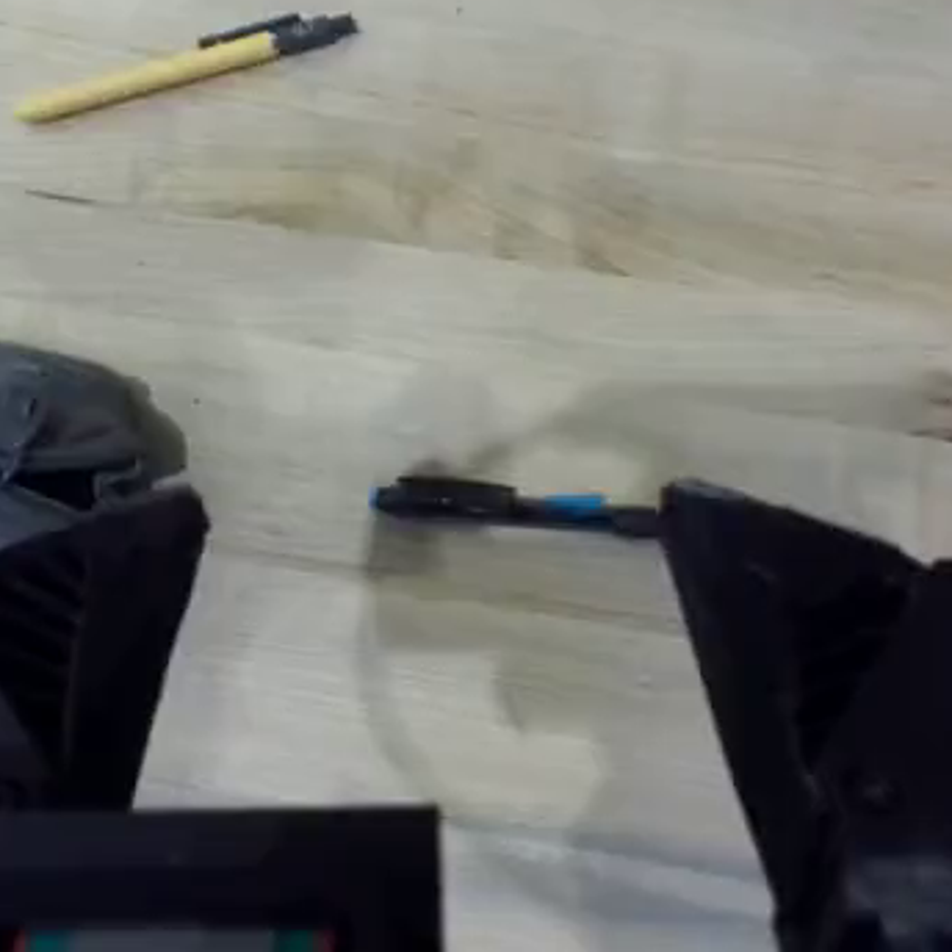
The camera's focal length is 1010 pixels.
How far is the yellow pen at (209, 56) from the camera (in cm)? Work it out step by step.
True size ≈ 14.3 cm
Edges: (18, 109), (352, 17)
Size in pixels = √((352 − 18)² + (109 − 17)²) = 346 px
Distance = focal length × true size / size in pixels = 1010 × 14.3 / 346 = 41.7 cm
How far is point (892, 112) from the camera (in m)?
0.390
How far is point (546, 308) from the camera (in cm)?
40.0
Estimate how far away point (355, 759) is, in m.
0.403
